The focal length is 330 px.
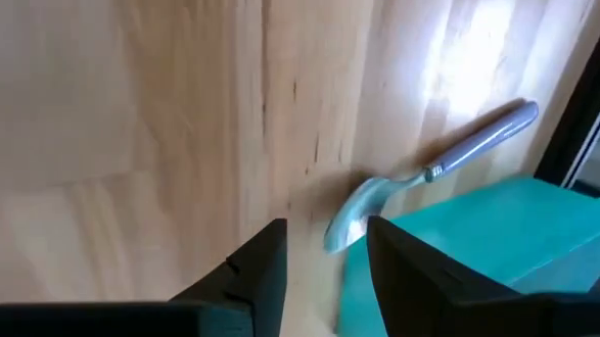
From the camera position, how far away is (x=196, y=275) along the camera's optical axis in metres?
0.159

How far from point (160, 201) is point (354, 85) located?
0.099 metres

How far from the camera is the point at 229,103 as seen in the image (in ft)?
0.427

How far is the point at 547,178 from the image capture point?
0.268 m

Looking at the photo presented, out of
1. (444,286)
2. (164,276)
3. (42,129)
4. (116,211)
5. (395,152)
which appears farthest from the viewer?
(395,152)

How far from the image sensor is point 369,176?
186 mm

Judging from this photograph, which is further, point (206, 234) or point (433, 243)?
point (433, 243)

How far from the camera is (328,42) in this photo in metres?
0.139

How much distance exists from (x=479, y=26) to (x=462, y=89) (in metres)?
0.034

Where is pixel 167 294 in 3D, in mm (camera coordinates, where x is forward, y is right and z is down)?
(155, -63, 60)

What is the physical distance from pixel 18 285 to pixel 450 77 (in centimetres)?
21.8

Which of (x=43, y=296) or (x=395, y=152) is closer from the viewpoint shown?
(x=43, y=296)

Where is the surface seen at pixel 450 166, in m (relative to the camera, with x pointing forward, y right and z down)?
(0.205, 0.093, -0.001)

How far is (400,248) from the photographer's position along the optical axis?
0.264 ft

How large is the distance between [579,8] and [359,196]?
0.186m

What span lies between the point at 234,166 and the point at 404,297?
0.090 meters

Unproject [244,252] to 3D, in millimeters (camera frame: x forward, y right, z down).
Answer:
(77, -13, 20)

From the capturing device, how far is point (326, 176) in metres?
0.171

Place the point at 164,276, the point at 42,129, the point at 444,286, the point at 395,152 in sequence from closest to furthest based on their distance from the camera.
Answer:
the point at 444,286, the point at 42,129, the point at 164,276, the point at 395,152

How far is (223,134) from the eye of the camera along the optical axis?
0.134m

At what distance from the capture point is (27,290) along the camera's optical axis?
12.3 centimetres

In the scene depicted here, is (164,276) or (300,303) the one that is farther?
(300,303)

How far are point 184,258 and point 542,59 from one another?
0.246 meters
